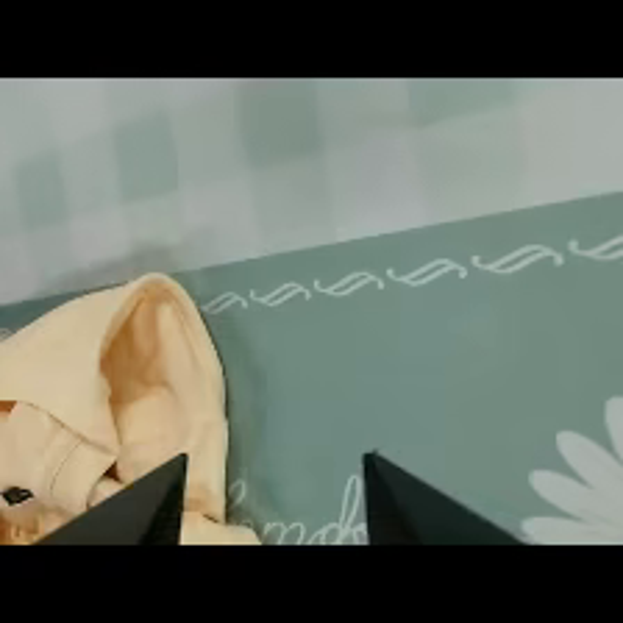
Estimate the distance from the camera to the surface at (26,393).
329mm
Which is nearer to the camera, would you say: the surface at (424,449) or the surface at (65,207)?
the surface at (424,449)
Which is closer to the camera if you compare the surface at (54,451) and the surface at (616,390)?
the surface at (616,390)
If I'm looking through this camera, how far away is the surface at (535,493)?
250mm
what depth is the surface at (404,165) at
258mm
